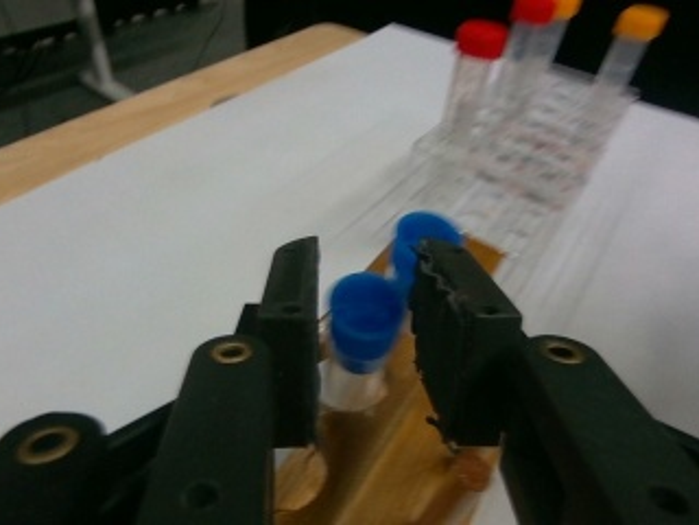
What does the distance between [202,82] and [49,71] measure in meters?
1.681

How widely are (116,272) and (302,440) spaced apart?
21.3 centimetres

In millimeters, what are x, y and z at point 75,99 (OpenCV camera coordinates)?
(-957, -569, 1597)

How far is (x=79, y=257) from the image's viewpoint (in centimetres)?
26.0

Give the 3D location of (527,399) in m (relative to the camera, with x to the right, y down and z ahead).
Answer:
(0.025, 0.019, 0.067)

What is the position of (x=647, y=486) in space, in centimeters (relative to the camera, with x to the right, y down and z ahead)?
(3.0, 2.3, 4.9)

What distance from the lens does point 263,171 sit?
0.335 meters

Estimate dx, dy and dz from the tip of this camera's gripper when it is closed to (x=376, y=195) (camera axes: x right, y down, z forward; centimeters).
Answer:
(1.5, -5.3, 21.5)

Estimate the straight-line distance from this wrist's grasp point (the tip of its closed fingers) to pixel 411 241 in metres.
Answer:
0.022

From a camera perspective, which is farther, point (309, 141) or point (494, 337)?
point (309, 141)

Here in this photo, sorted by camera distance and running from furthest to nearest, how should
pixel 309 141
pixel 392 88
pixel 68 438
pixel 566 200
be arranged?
pixel 392 88, pixel 309 141, pixel 566 200, pixel 68 438

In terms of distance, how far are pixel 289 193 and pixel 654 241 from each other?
24.4cm

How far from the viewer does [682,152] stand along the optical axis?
414 millimetres

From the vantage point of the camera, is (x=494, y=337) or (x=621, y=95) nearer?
(x=494, y=337)

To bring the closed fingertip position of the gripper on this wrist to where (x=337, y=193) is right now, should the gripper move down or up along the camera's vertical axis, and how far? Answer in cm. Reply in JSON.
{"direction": "up", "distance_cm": 5.5}

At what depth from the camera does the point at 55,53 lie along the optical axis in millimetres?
1829

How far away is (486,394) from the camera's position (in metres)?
0.077

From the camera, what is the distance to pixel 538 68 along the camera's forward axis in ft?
1.037

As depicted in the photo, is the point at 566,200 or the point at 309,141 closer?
the point at 566,200

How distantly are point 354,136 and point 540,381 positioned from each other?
0.339 metres

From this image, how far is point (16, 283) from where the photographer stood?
24.2 cm

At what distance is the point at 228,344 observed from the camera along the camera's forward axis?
72 mm

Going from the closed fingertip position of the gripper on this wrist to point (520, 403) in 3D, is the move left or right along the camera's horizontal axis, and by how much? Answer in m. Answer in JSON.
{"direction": "right", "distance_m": 0.022}

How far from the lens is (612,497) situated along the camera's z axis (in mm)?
48

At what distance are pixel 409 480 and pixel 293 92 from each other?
13.75 inches

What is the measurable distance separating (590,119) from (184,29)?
7.558ft

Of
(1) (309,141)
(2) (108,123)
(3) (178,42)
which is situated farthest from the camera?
(3) (178,42)
